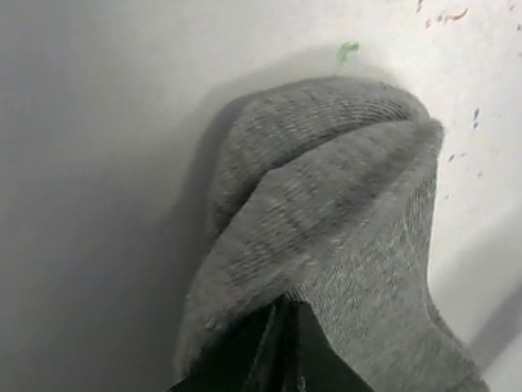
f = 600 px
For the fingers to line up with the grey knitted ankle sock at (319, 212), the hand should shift 0.3 inches to the right.
